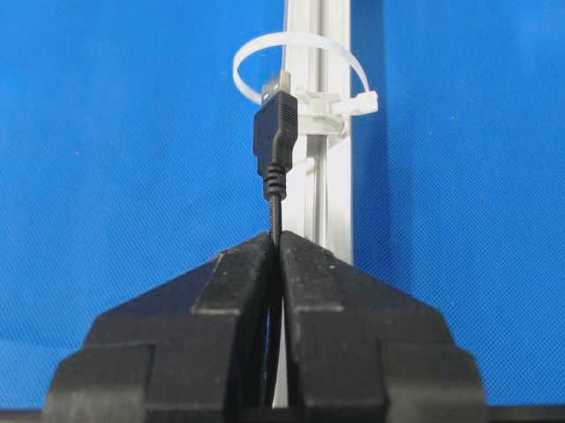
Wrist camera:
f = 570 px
- farther from viewpoint the dark plug at (275, 132) vs point (194, 322): dark plug at (275, 132)
